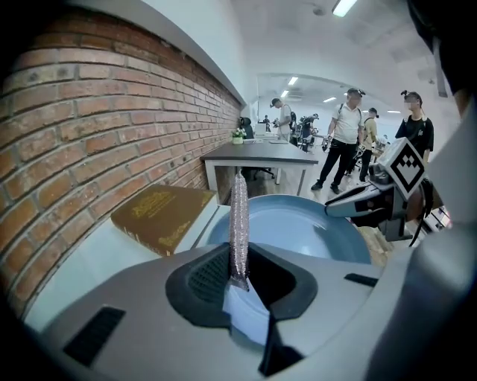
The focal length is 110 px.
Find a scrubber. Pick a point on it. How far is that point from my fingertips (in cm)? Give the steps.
Where the fingertips would meet: pixel (245, 240), depth ≈ 11.0 cm
Scrubber: pixel (238, 219), depth ≈ 11.2 cm
Ahead = object depth - fingertip depth = 11.2 - 11.0 = 0.2 cm
Right of the fingertips ≈ -0.7 cm
Down from the fingertips ≈ -2.1 cm
Straight-line distance = sqrt(ahead^2 + right^2 + down^2) = sqrt(0.2^2 + (-0.7)^2 + (-2.1)^2) = 2.2 cm
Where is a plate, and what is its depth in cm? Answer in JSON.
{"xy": [313, 227], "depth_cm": 20.0}
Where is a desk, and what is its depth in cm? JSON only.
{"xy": [261, 152], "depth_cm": 86.0}
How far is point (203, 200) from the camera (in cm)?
22.9
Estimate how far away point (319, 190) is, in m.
1.827
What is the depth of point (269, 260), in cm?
7.3
